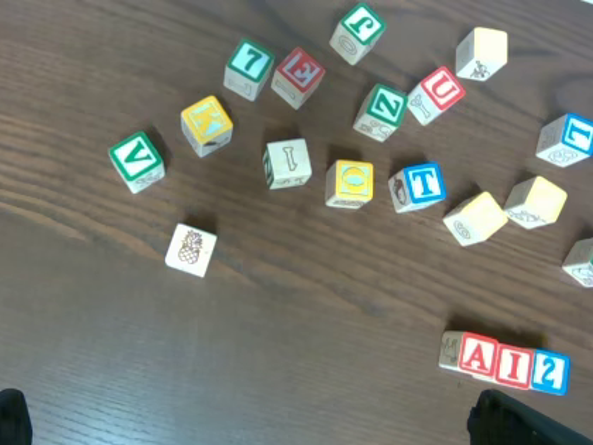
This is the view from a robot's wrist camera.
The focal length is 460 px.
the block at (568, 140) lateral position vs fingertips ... Right 27.0 centimeters
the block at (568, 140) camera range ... 38.0 centimeters
